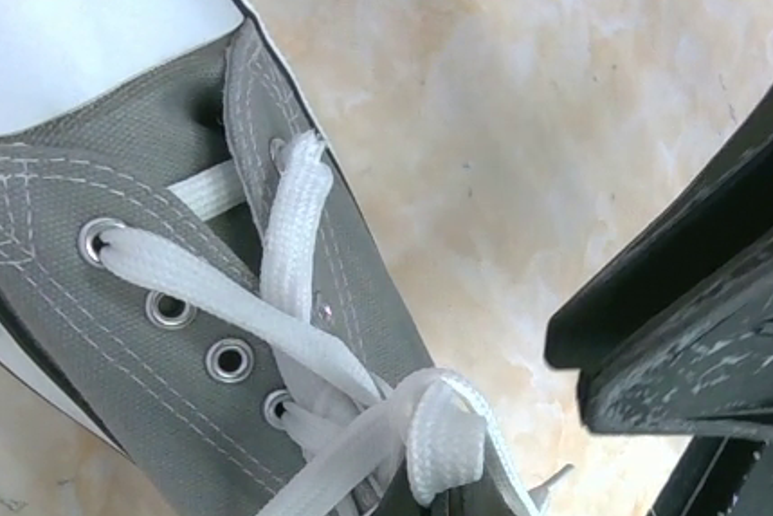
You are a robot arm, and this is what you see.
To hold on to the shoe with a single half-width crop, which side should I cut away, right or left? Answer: right
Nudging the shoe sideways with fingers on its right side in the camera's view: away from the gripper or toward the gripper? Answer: away from the gripper
